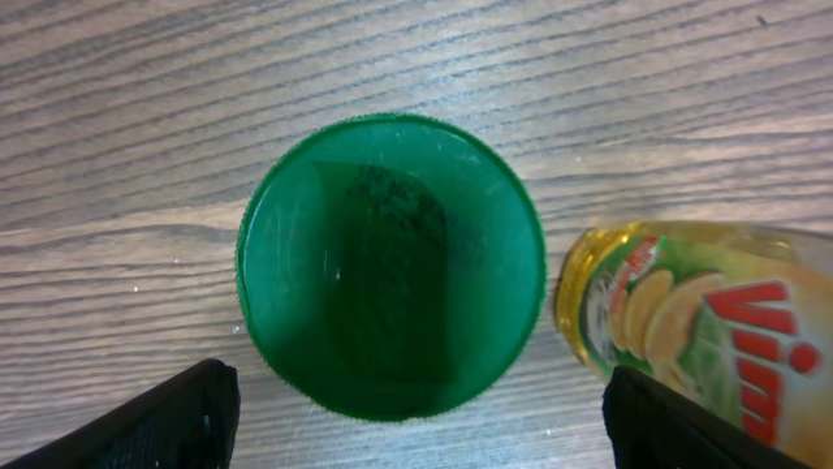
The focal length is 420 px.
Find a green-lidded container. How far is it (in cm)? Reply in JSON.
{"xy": [392, 259], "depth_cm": 8.8}
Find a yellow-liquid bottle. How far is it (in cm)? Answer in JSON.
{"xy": [695, 300], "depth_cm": 10.0}
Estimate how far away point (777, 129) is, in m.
0.174
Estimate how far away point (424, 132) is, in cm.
8.6
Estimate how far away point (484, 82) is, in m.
0.167
